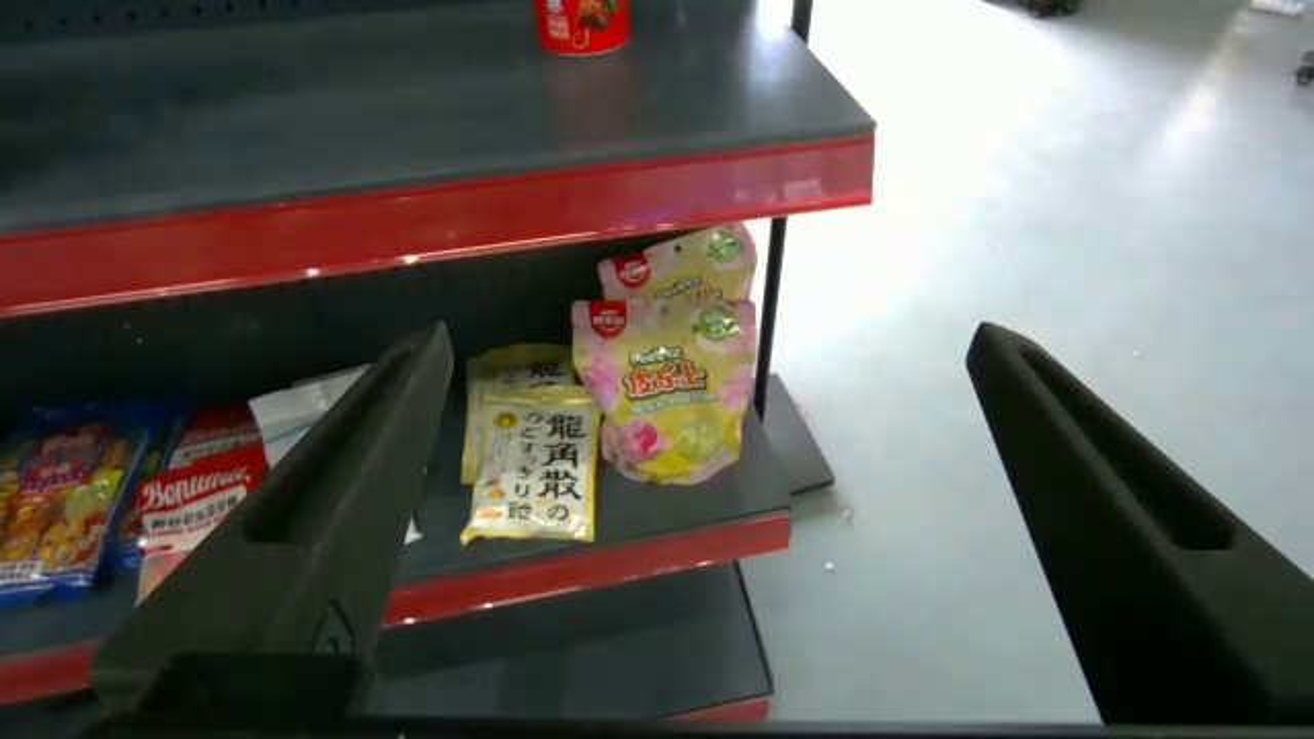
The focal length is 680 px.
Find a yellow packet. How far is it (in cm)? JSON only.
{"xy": [536, 485], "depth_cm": 70.7}
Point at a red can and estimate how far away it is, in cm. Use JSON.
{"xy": [586, 33], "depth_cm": 46.4}
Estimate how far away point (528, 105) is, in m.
0.416
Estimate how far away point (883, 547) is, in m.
1.260
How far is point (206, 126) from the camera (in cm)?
41.4
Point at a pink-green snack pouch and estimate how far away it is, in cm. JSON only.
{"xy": [664, 352], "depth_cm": 64.6}
